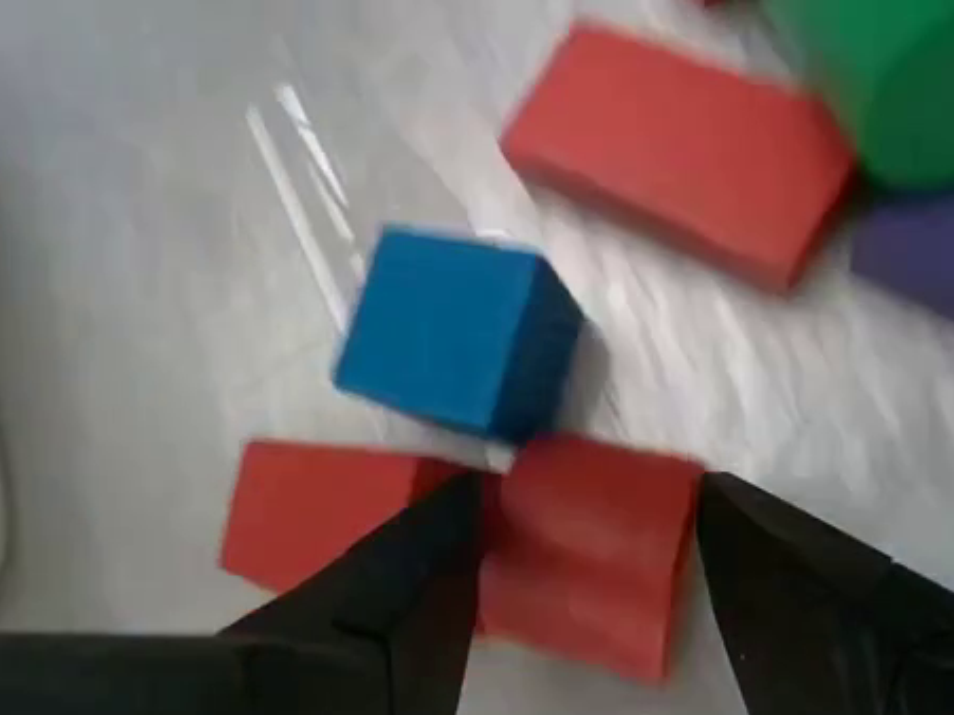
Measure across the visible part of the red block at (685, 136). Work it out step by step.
True size: about 3.0 cm
Edge pixels: (644, 228), (717, 68)
Apparent size = sqrt((717 - 644)^2 + (228 - 68)^2) = 176 px
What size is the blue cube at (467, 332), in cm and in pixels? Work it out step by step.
True size: about 4.0 cm
Edge pixels: (361, 303), (570, 362)
Apparent size = sqrt((570 - 361)^2 + (362 - 303)^2) = 217 px
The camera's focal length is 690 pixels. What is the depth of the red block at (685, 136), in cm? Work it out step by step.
Distance from the camera = focal length * true size / apparent size = 690 * 3.0 / 176 = 11.8 cm
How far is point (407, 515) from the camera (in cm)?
8.9
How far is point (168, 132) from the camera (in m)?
0.19
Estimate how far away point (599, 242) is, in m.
0.14
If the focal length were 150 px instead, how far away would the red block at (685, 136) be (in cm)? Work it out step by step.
Distance from the camera = focal length * true size / apparent size = 150 * 3.0 / 176 = 2.6 cm
